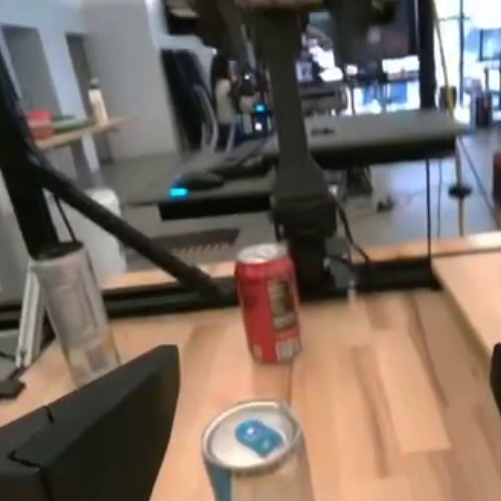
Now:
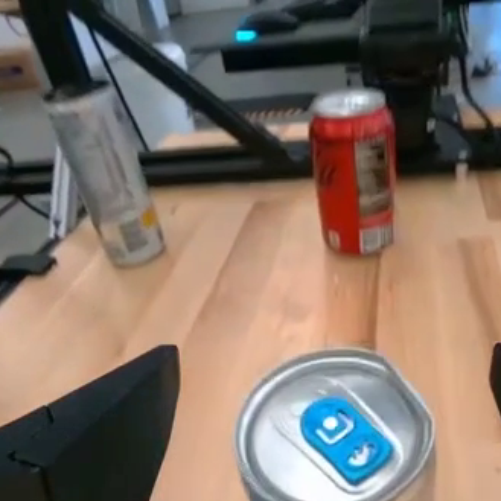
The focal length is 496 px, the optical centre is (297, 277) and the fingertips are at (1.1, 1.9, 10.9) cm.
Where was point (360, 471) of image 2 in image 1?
[265, 449]
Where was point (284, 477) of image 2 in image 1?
[227, 455]
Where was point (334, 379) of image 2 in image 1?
[253, 414]
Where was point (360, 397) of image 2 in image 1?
[265, 420]
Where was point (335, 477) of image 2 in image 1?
[252, 453]
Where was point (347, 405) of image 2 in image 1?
[259, 423]
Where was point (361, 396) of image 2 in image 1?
[266, 418]
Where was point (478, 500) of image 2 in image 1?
out of view
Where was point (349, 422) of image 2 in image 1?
[259, 430]
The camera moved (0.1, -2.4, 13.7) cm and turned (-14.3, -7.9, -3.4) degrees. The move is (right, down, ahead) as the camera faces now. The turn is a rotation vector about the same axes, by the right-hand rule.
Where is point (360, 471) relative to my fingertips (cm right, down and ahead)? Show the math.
Same point in image 1: (265, 449)
Lens distortion: small
Corrected for the turn = (265, 449) rotated by (14.3, 7.9, 3.4) degrees = (328, 319)
Shift in y = 319 - 471 = -152 px
Pixels from centre = 319 - 277 = 42 px
Depth = (focal length × move down - pixels from centre × move ahead) / shift = (496 × (-2.4) - 42 × 13.7) / (-152) = (-1190.4 - 575.4) / (-152) = -1765.8 / (-152) = 11.6 cm
Right of the camera = (x - centre x) × depth / focal length = (360 - 297) × 11.6 / 496 = 1.5 cm
Down from the camera = (y - centre y) × depth / focal length = (471 - 277) × 11.6 / 496 = 4.5 cm
From the fingertips = (right, down, depth) - fingertips = (1.5, 4.5, 11.6) - (1.1, 1.9, 10.9) = (0.4, 2.6, 0.7) cm
Is that point where the fingertips would close? no
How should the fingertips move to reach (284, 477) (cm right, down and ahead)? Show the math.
Same point in image 1: (227, 455)
Lens distortion: small
Corrected for the turn = (227, 455) rotated by (14.3, 7.9, 3.4) degrees = (292, 321)
Shift in y = 321 - 477 = -156 px
Pixels from centre = 321 - 277 = 44 px
Depth = (focal length × move down - pixels from centre × move ahead) / shift = (496 × (-2.4) - 44 × 13.7) / (-156) = (-1190.4 - 602.8) / (-156) = -1793.2 / (-156) = 11.5 cm
Right of the camera = (x - centre x) × depth / focal length = (284 - 297) × 11.5 / 496 = -0.3 cm
Down from the camera = (y - centre y) × depth / focal length = (477 - 277) × 11.5 / 496 = 4.6 cm
From the fingertips = (right, down, depth) - fingertips = (-0.3, 4.6, 11.5) - (1.1, 1.9, 10.9) = (-1.4, 2.7, 0.6) cm
Is that point where the fingertips would close? no
